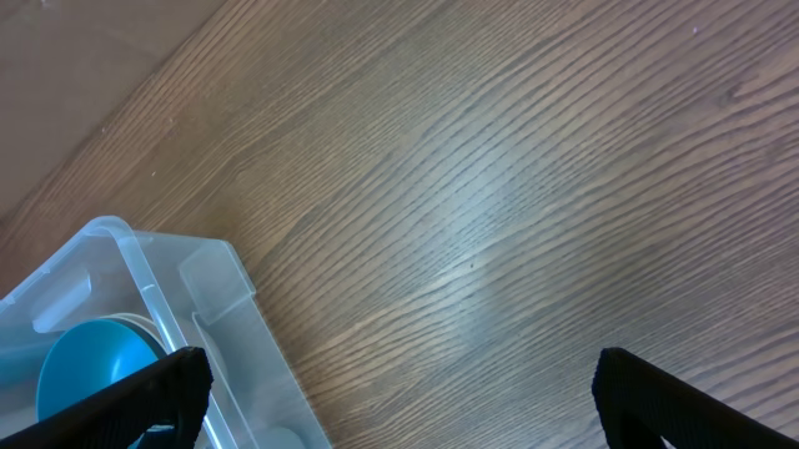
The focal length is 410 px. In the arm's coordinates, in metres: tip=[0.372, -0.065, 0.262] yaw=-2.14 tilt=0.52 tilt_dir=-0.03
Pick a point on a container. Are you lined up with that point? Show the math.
Container: pixel (159, 282)
Where the gripper would land: (484, 266)
Gap right in the picture ~ -0.229 m
Gap up in the picture ~ -0.009 m
Picture right, in the arm's axes = (cos(yaw), sin(yaw)) = (cos(-2.14), sin(-2.14)) = (-0.539, -0.842)
Picture up, in the arm's axes = (-sin(yaw), cos(yaw)) = (0.842, -0.539)
Move = gap right * picture right + gap up * picture up = -0.229 * (-0.539, -0.842) + (-0.009) * (0.842, -0.539) = (0.116, 0.198) m
Goal = tip + move = (0.372, -0.065) + (0.116, 0.198) = (0.488, 0.133) m
Distance to move = sqrt(0.116**2 + 0.198**2) = 0.229 m
Lined up (within 0.02 m)? 0.229 >= 0.02, so no
